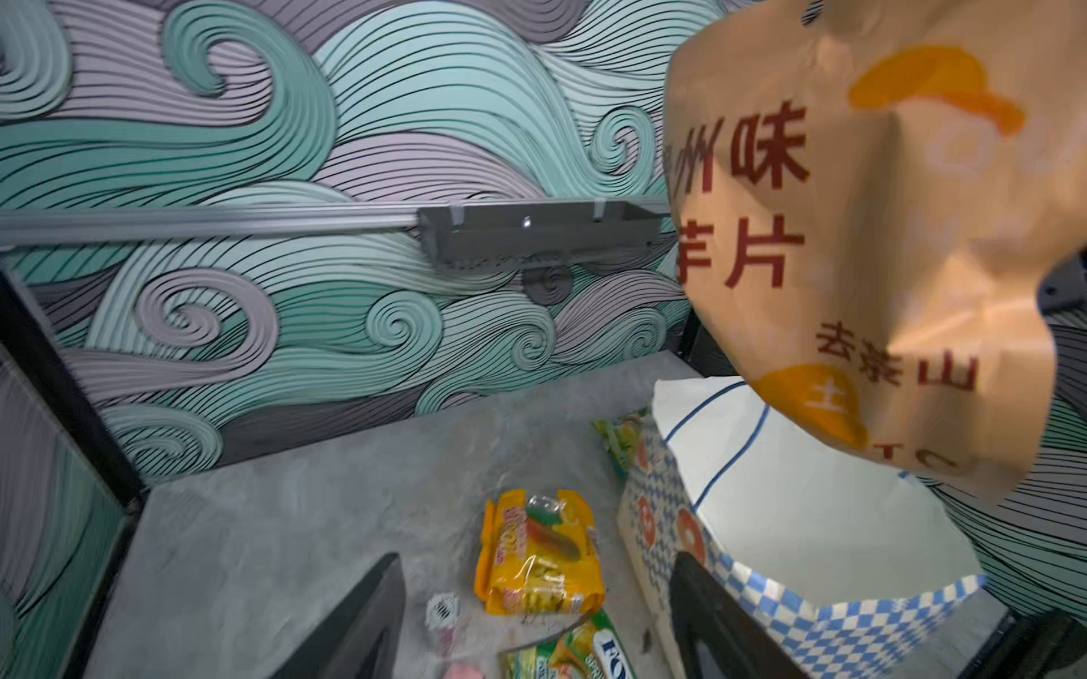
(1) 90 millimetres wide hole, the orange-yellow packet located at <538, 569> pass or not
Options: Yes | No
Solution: No
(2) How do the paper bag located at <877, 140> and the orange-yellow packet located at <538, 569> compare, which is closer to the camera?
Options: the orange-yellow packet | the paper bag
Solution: the paper bag
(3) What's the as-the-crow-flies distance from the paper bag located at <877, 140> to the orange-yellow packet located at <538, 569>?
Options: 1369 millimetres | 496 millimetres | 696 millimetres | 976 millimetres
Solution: 496 millimetres
